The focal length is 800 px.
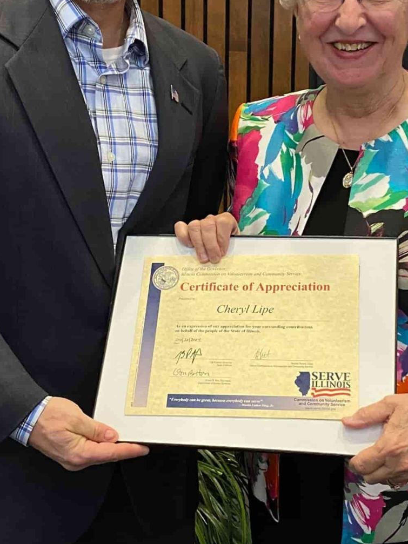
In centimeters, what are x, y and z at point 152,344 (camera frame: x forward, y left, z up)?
(130, 8, -12)

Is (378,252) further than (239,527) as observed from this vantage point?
No

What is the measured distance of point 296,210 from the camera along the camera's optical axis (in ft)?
4.64

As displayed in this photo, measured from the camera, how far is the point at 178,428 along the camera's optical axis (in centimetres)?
123

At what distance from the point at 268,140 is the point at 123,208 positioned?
0.99ft

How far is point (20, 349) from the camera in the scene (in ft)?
4.48

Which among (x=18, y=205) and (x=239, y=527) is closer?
(x=18, y=205)

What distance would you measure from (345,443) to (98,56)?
791 millimetres

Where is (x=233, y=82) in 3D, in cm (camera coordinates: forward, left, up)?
(512, -19, 123)

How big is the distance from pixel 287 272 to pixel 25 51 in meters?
0.57

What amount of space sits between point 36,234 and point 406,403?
0.65m

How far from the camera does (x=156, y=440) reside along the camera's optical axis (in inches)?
48.4

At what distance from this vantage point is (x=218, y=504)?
2306 millimetres

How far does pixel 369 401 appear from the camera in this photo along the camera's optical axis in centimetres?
119

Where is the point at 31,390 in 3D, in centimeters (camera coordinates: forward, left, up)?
(127, 27, -19)

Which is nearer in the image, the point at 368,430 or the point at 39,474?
the point at 368,430

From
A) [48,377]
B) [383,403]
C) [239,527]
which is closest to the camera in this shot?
[383,403]

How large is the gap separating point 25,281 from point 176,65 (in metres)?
0.52

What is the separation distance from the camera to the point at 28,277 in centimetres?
134

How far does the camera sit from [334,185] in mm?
1389

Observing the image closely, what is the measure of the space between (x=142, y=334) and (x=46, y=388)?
0.21m

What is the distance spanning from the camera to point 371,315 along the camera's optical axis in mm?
1229

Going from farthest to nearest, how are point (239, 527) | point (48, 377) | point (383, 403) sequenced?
point (239, 527)
point (48, 377)
point (383, 403)
